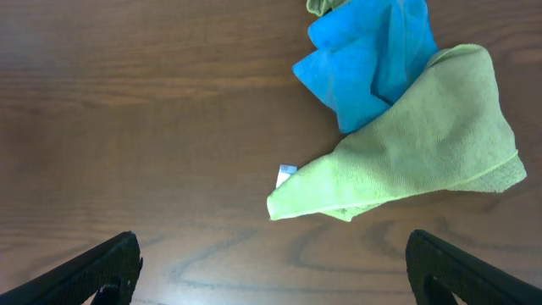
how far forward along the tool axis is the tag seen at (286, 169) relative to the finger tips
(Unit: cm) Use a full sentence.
Projected onto the approach axis, the distance from the fingertips to the tag seen at (286, 169) comes to 22.5 cm.
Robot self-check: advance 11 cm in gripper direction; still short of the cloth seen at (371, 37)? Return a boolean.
True
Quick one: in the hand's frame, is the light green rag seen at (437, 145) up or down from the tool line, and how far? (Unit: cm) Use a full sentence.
The gripper's vertical error to the light green rag seen at (437, 145), expressed in its own frame, is 4.2 cm down.
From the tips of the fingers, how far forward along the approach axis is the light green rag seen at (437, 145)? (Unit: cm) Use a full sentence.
The approach depth from the fingertips to the light green rag seen at (437, 145) is about 19.2 cm.
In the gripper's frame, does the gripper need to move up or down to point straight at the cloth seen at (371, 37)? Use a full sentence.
In the gripper frame, pointing straight at the cloth seen at (371, 37) requires the gripper to move up.
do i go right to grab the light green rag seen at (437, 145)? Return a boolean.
True
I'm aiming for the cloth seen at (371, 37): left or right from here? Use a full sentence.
In the photo, the cloth seen at (371, 37) is found to the right of the gripper.
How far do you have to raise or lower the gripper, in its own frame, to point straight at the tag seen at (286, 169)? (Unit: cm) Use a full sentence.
The up/down move of the end effector in its own frame that lines it up with the tag seen at (286, 169) is 8.9 cm down.
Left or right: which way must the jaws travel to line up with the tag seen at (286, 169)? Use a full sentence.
Measured against the claw, the tag seen at (286, 169) lies right.
